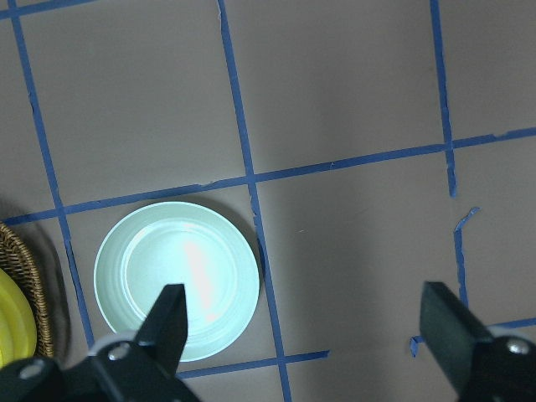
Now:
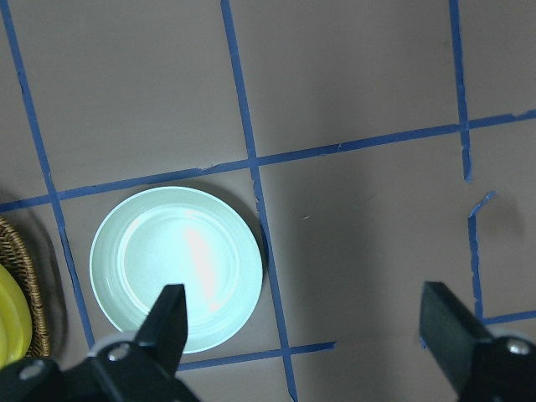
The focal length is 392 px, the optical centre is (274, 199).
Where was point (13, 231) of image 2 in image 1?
[21, 244]
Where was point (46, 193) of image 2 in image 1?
[53, 207]
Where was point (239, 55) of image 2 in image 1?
[238, 79]
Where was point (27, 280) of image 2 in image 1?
[33, 291]
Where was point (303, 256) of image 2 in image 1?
[298, 268]
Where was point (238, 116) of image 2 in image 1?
[236, 136]
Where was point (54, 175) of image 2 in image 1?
[61, 190]
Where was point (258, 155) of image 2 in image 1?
[255, 172]
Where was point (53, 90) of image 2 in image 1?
[62, 110]
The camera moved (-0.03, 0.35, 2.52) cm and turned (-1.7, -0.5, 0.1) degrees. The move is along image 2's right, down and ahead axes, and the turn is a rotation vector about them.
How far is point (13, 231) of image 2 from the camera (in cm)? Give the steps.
Match in image 1: (21, 244)
Lens distortion: small
With the camera's turn undone = (21, 244) rotated by (1.7, 0.5, -0.1) degrees = (27, 232)
Parallax in x = 27 - 13 = 14 px
Pixels from centre = 27 - 274 = -247 px
Depth = (focal length * move right - pixels from centre * move ahead) / parallax = (392 * (-0.03) - (-247) * 2.52) / 14 = (-11.76 - (-622.44)) / 14 = 610.68 / 14 = 43.6 cm
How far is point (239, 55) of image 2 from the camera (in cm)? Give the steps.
Match in image 1: (238, 79)
Lens distortion: small
With the camera's turn undone = (238, 79) rotated by (1.7, 0.5, -0.1) degrees = (241, 66)
Parallax in y = 66 - 55 = 11 px
Pixels from centre = 66 - 199 = -133 px
Depth = (focal length * move down - pixels from centre * move ahead) / parallax = (392 * 0.35 - (-133) * 2.52) / 11 = (137.2 - (-335.16)) / 11 = 472.36 / 11 = 42.9 cm
